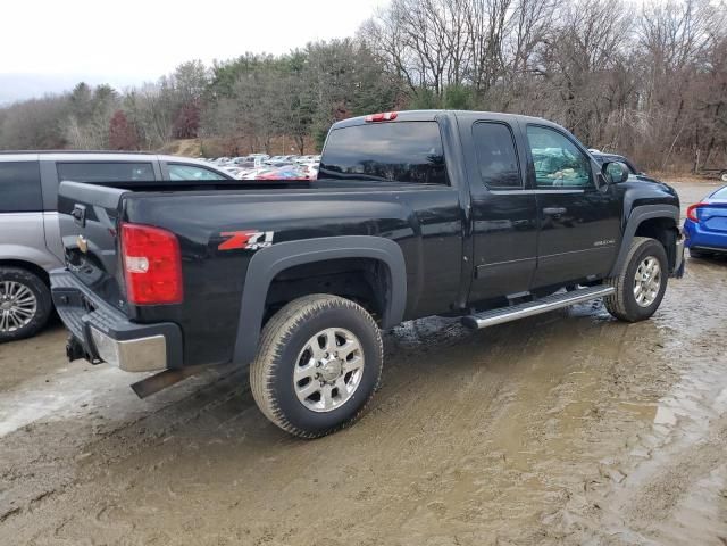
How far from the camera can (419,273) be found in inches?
150

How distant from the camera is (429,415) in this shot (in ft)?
12.6

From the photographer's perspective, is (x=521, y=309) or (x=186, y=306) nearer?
(x=186, y=306)

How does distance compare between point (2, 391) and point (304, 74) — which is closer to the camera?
point (2, 391)

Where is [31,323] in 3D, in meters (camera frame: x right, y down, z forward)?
(-3.27, 0.50, 5.56)

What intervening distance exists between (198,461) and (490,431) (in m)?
1.81

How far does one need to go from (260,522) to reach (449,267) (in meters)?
2.05

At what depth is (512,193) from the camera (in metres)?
4.28

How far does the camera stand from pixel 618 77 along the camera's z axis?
4291cm

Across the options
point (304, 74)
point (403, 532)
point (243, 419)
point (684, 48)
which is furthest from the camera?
point (304, 74)

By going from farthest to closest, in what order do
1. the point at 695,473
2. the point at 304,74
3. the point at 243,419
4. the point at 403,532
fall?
1. the point at 304,74
2. the point at 243,419
3. the point at 695,473
4. the point at 403,532

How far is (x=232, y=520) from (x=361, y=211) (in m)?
1.88

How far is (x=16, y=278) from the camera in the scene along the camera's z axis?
540cm

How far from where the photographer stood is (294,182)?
5.29m

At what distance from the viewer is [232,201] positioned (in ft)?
9.96

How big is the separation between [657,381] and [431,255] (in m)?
2.11

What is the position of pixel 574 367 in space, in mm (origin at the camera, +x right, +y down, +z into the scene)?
(1739, 783, 4656)

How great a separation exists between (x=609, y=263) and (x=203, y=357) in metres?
3.87

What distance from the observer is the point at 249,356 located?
3180 millimetres

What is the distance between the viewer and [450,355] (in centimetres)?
501

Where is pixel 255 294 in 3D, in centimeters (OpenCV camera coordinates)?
(-60, 12, 310)

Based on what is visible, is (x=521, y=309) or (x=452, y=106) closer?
(x=521, y=309)

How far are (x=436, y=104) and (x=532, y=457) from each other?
50009 millimetres
